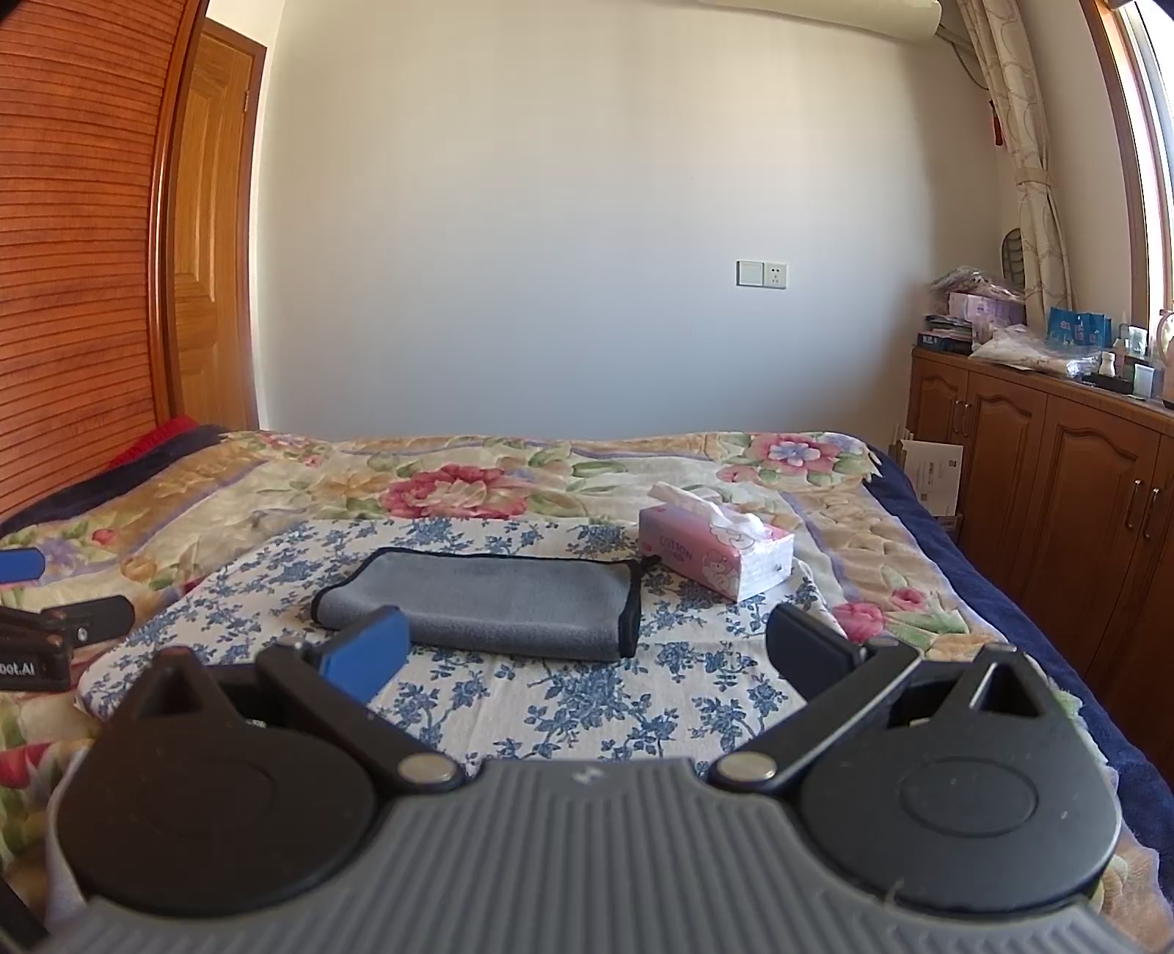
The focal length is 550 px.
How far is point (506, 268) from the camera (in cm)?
171.5
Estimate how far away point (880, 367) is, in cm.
168.8
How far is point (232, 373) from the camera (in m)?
1.73
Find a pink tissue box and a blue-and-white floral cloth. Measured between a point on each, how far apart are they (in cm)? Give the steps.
Pink tissue box: pixel (735, 564), depth ≈ 49.8 cm
Blue-and-white floral cloth: pixel (698, 687), depth ≈ 38.7 cm
Gap across the image ≈ 9.5 cm
Depth gap = 49.8 - 38.7 = 11.1 cm
Distance = √(gap across the image² + depth gap²) = √(9.5² + 11.1²) = 14.6 cm
